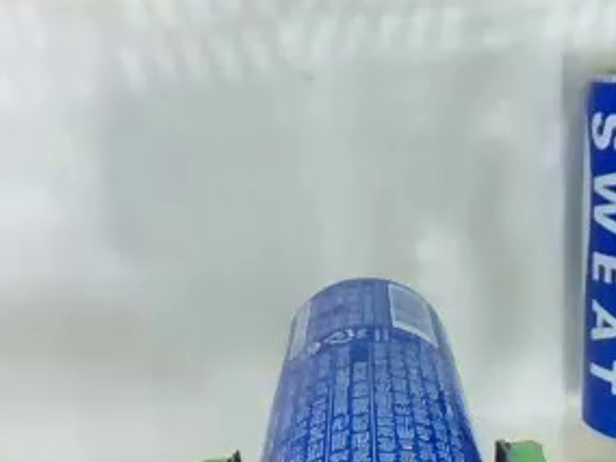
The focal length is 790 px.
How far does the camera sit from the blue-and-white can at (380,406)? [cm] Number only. 14.3
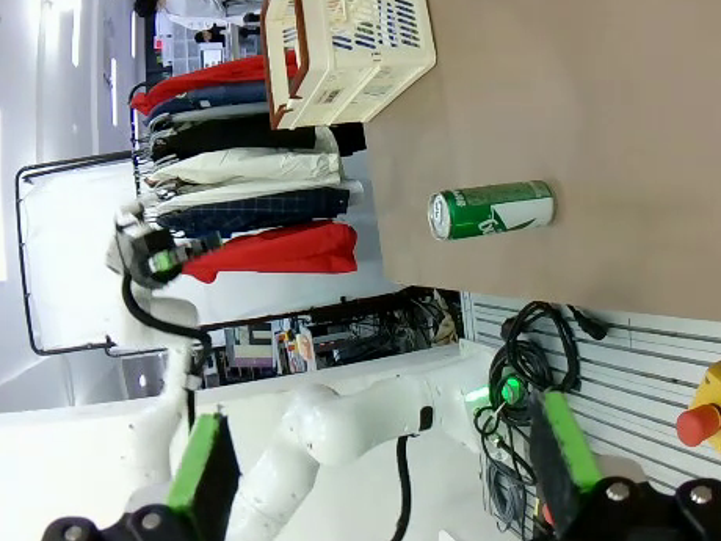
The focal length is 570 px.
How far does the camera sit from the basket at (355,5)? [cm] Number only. 76.5
